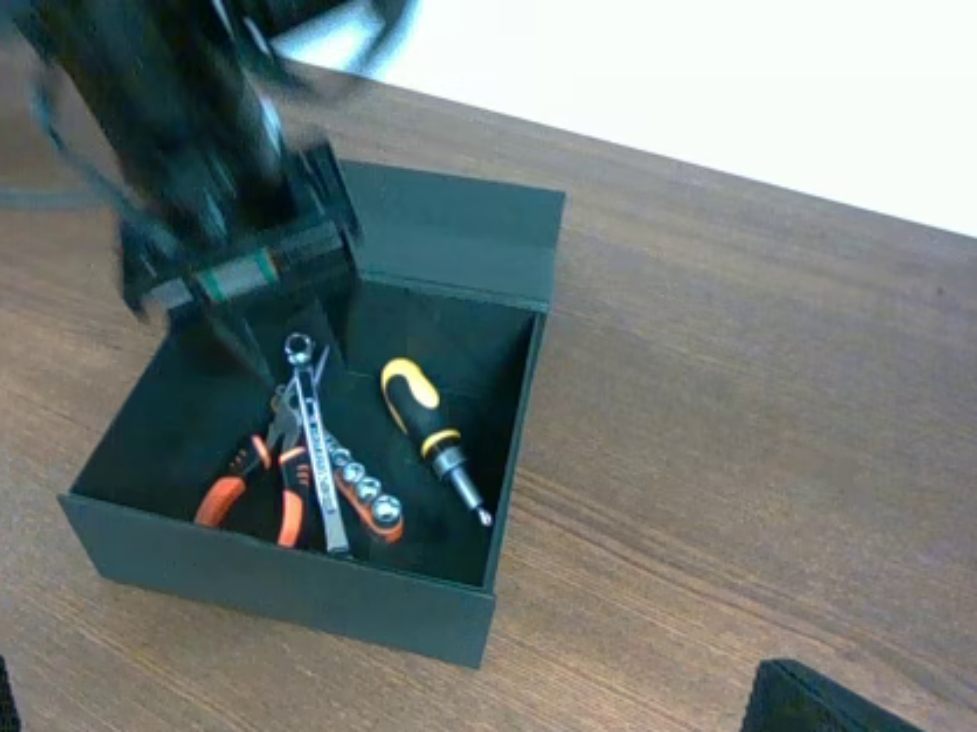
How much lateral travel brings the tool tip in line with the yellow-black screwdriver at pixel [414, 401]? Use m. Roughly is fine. Close to 0.02 m to the right.
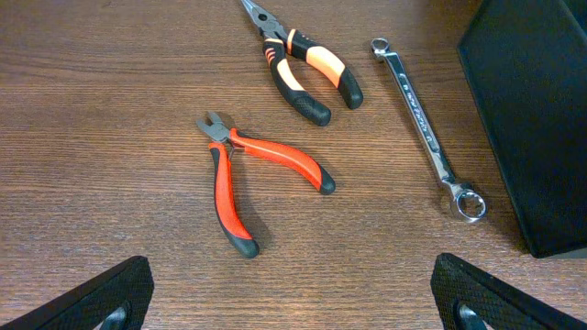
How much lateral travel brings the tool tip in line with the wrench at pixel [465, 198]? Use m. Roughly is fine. Close to 0.11 m to the right.
